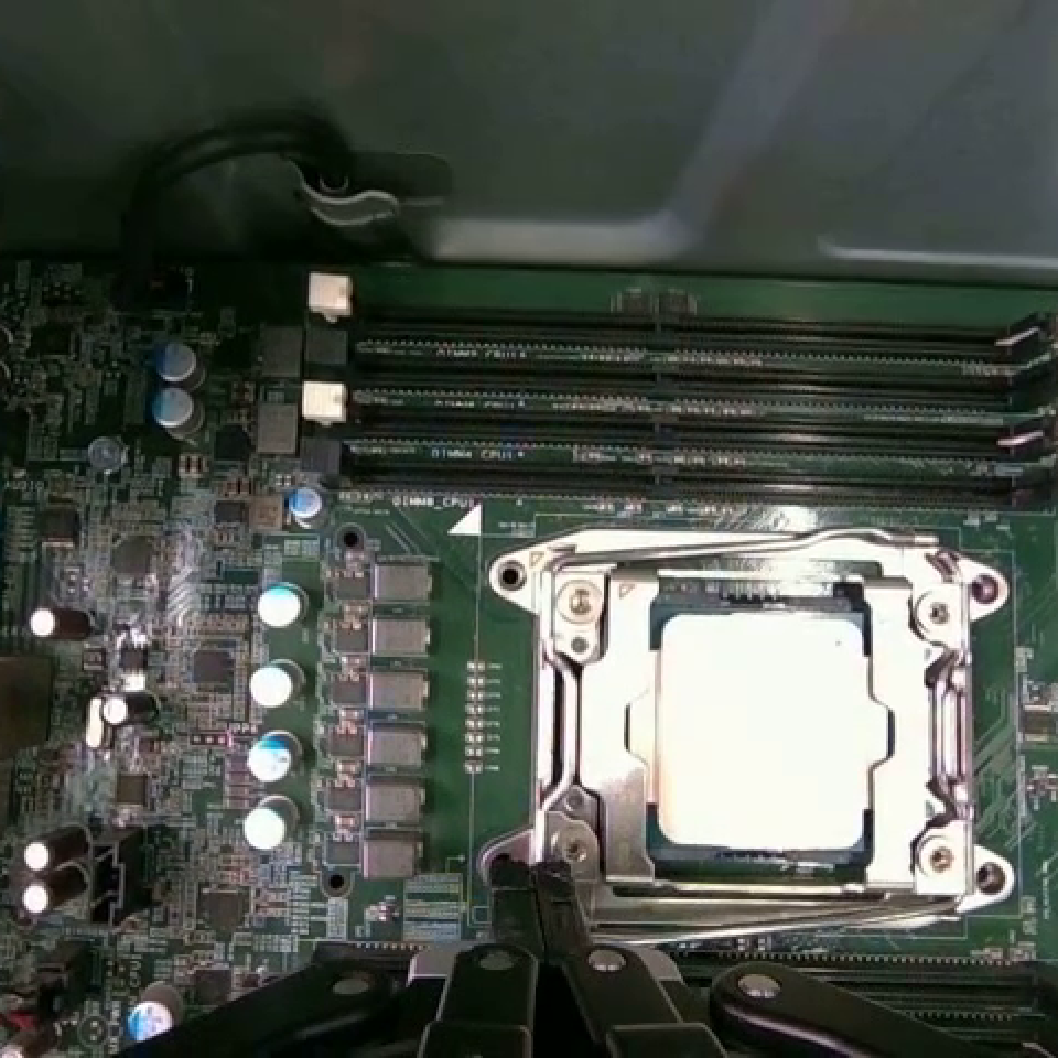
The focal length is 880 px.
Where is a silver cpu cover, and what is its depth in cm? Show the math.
Position in the image: (757, 770)
Opposite edges: (536, 735), (970, 735)
Apparent span = 970 − 536 = 434 px
Real span ≈ 8.3 cm
Depth = focal length × real span ÷ apparent span = 880 × 8.3 ÷ 434 = 16.8 cm
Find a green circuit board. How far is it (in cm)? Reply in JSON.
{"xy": [184, 534], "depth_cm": 17.4}
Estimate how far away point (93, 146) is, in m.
0.141
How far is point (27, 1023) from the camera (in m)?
0.145
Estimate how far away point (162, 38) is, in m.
0.117
